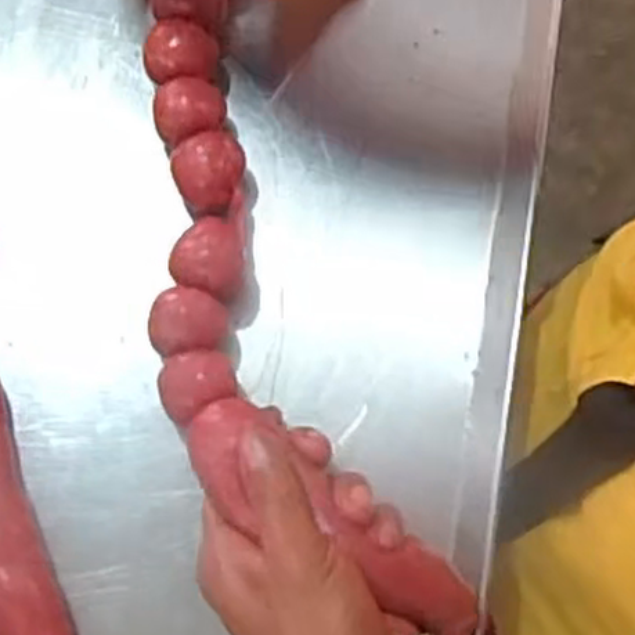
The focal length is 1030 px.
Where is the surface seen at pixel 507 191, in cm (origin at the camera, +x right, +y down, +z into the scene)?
(9.1, -6.1, 50.4)

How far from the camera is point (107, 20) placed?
1.693 ft

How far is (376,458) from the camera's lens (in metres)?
0.468

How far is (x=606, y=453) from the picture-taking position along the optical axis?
41.1cm

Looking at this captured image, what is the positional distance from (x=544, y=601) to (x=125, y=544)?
0.200 metres

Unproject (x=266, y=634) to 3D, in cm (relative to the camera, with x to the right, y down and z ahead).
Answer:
(-2.0, 12.0, 38.4)

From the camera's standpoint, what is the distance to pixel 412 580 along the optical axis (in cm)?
41.3

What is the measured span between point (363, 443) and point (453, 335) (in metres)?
0.065

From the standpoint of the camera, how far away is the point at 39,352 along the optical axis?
0.475 metres

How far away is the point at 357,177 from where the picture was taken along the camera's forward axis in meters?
0.511

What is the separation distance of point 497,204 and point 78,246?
20.2 cm

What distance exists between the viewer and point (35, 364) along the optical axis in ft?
1.552

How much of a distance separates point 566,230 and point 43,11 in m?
0.992

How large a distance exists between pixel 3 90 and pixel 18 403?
0.159 m

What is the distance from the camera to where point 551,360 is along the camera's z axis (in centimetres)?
50.8

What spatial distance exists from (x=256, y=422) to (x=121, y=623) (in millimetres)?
114

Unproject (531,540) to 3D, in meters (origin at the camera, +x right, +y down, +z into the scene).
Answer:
(0.100, 0.105, 0.488)

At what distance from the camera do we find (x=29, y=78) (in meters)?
0.506
